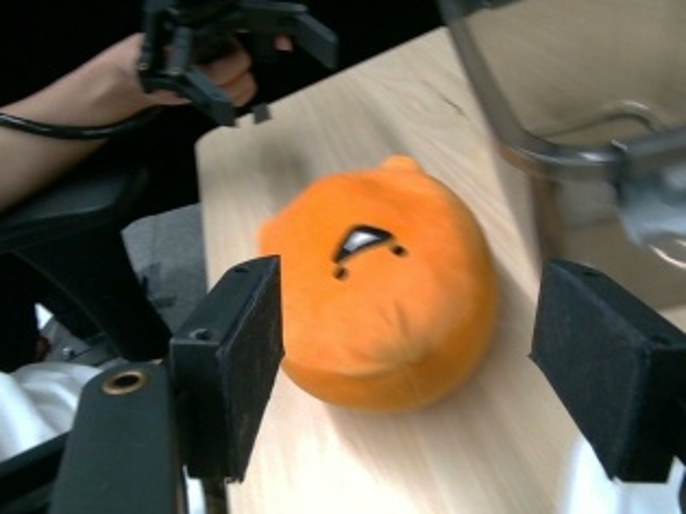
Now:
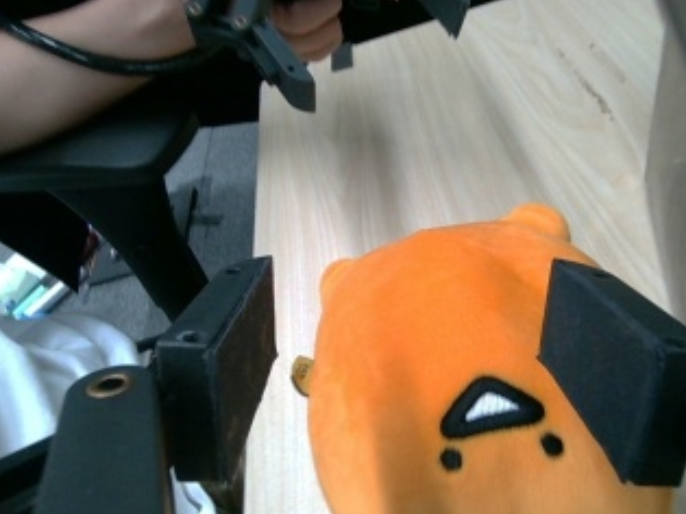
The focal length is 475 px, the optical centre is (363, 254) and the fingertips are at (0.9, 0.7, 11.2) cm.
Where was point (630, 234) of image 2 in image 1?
[486, 188]
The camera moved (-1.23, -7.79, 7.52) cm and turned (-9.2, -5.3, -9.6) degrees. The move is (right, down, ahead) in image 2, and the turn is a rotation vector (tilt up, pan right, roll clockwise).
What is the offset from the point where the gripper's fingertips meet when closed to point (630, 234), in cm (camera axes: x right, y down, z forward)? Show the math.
Match in image 1: (486, 188)
Lens distortion: small
Without the rotation = (486, 188) rotated by (9.2, 5.3, 9.6) degrees = (556, 132)
Parallax in y = 132 - 234 = -102 px
Pixels from centre = 132 - 254 = -122 px
Depth = (focal length × move down - pixels from centre × move ahead) / parallax = (475 × (-7.79) - (-122) × 7.52) / (-102) = (-3700.25 - (-917.44)) / (-102) = -2782.81 / (-102) = 27.3 cm
Right of the camera ≈ 15.5 cm
Down from the camera ≈ -1.2 cm
Offset = (right, down, depth) - fingertips = (15.5, -1.2, 27.3) - (0.9, 0.7, 11.2) = (14.6, -1.9, 16.1) cm
Between the fingers? no
